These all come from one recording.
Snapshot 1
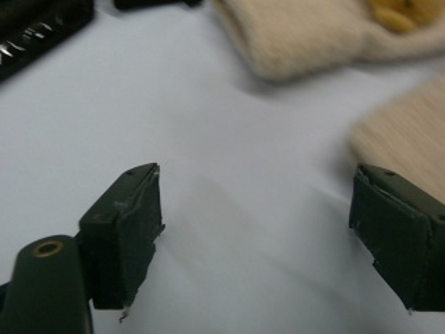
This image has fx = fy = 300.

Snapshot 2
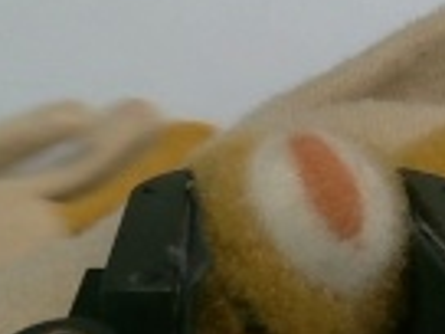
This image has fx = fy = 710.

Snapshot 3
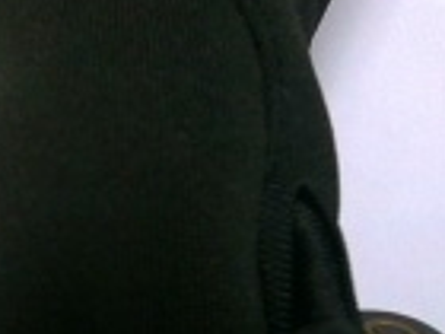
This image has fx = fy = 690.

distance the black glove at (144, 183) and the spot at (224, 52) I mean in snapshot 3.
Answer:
0.7 inches.
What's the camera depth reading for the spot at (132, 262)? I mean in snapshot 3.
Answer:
2.8 inches.
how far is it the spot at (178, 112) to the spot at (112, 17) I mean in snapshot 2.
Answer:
2.7 inches.
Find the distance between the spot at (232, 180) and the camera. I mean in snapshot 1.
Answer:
4.9 inches.
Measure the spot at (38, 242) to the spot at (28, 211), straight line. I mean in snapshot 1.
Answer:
2.8 inches.
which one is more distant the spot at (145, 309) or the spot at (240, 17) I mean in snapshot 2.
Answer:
The spot at (240, 17).
